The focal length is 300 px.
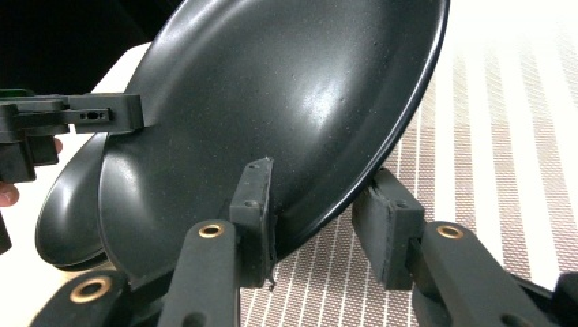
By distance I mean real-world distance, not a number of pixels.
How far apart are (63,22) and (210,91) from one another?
1.705 meters

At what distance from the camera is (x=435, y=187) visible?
198mm

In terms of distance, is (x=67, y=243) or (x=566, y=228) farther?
(x=67, y=243)

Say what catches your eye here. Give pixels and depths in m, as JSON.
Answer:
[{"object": "lifted plate", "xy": [273, 87], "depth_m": 0.166}]

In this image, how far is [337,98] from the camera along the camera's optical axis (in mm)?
116

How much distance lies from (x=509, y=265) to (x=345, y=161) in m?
0.135

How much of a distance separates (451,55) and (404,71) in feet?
0.717

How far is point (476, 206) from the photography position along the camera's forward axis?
18.2 centimetres

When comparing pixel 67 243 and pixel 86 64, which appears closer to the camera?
pixel 67 243

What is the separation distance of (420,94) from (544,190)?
0.153 metres

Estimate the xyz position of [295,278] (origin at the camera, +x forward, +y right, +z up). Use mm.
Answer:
(204, 5, -80)

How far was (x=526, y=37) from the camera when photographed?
0.782 feet

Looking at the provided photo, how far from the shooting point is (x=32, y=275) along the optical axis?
13.22 inches

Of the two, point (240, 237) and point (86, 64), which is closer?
point (240, 237)

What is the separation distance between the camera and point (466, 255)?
0.061 meters

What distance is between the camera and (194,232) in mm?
69

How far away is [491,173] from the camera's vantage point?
189 millimetres

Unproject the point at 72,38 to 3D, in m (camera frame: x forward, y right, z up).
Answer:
(1.444, -1.059, 0.612)
